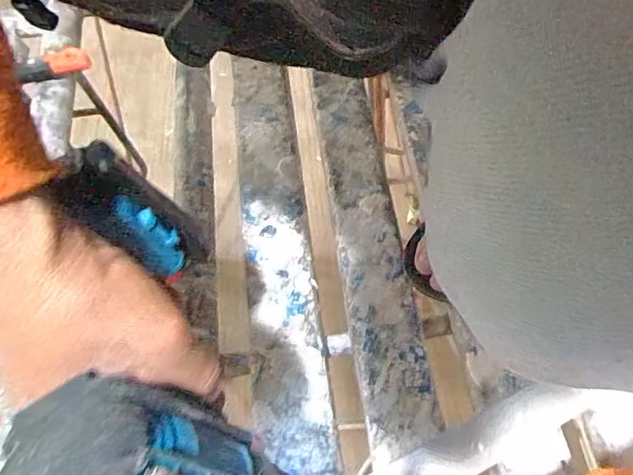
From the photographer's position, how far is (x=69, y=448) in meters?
0.182

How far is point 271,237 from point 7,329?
1.036 feet

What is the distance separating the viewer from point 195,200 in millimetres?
561

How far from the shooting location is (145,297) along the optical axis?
23.5 cm

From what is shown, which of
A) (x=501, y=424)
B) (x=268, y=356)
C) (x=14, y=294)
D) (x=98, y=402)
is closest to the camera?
(x=98, y=402)

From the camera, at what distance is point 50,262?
0.215 m

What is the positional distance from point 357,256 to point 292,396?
14.3cm

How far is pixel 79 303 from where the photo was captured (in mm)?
219

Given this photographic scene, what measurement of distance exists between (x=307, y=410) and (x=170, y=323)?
9.44 inches

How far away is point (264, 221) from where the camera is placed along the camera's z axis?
53.6cm

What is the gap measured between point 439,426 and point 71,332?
0.308 meters

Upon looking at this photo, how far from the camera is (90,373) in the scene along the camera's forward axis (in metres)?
0.201

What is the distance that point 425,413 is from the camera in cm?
42.5

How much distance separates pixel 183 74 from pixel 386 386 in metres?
0.444

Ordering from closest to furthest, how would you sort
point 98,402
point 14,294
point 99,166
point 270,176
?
point 98,402
point 14,294
point 99,166
point 270,176

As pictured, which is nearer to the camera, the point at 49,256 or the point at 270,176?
the point at 49,256

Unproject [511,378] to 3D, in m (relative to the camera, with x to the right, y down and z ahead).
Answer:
(0.174, 0.125, 0.424)

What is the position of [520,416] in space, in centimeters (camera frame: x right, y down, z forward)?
(17.0, 14.9, 39.6)

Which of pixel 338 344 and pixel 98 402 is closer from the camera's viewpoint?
pixel 98 402

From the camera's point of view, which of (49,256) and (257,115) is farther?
(257,115)

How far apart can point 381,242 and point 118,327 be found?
32.0 centimetres

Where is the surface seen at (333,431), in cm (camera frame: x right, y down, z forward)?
(1.8, 16.4, 43.2)

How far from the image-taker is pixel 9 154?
0.214 m
